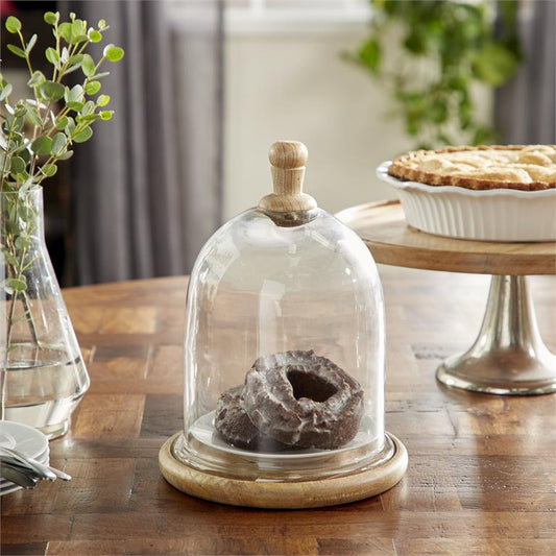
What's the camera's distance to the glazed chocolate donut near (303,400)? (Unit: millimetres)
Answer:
Roughly 1173 millimetres
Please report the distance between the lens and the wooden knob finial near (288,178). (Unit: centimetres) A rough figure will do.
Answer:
Roughly 121 centimetres
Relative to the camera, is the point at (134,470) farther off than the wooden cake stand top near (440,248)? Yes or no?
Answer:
No
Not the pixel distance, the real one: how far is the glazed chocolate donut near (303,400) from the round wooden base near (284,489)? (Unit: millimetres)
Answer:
Roughly 73 millimetres
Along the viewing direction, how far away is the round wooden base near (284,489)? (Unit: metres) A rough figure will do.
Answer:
Roughly 1.15 metres
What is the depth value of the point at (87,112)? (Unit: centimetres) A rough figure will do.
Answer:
Roughly 125 centimetres
